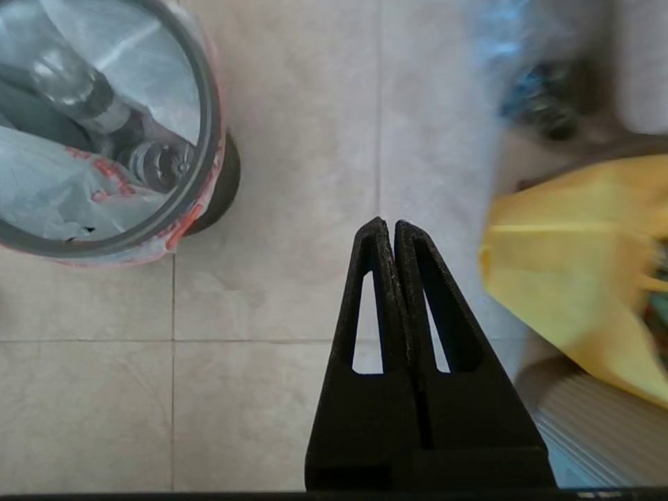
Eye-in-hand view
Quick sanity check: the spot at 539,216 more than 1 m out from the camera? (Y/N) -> N
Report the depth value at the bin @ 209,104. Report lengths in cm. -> 40.3
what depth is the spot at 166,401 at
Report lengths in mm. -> 669
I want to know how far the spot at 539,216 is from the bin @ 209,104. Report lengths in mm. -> 385
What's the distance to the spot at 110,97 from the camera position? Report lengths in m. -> 0.437
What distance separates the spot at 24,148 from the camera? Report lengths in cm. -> 40.4
